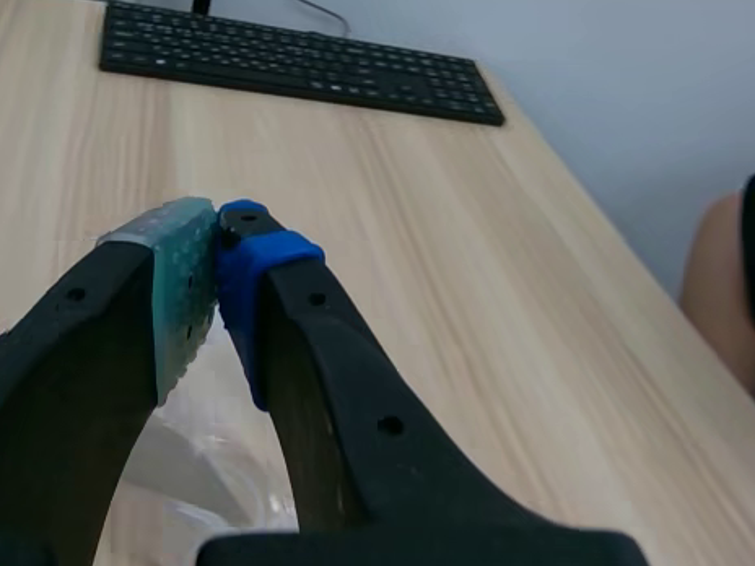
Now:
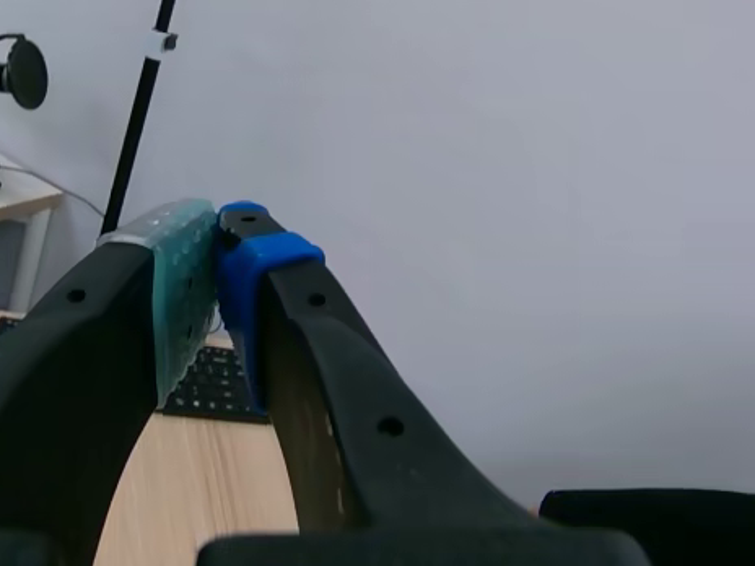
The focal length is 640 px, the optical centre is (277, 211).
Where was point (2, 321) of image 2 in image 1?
[109, 11]
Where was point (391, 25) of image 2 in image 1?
out of view
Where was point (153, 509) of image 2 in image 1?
[301, 181]
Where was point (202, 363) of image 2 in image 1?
[336, 55]
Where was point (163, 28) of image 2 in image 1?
out of view
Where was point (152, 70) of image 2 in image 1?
out of view
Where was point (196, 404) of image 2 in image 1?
[334, 91]
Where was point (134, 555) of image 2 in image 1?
[286, 218]
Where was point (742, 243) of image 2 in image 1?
out of view
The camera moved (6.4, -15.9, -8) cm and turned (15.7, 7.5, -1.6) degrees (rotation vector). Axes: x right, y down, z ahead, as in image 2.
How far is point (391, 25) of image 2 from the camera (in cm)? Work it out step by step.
In image 1: out of view, so can't triangulate
Depth by eye ≈ 76.7 cm
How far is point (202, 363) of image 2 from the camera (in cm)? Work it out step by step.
In image 1: (336, 55)
Lens distortion: small
Without the rotation = (336, 55) rotated by (-15.7, -7.5, 1.6) degrees = (253, 234)
Shift in y = 234 − 363 = -129 px
Pixels from centre = 234 − 211 = 23 px
Depth = (focal length × move down − pixels from centre × move ahead) ÷ shift = (640 × (-15.9) − 23 × (-8)) ÷ (-129) = (-10176 − (-184)) ÷ (-129) = -9992 ÷ (-129) = 77.5 cm
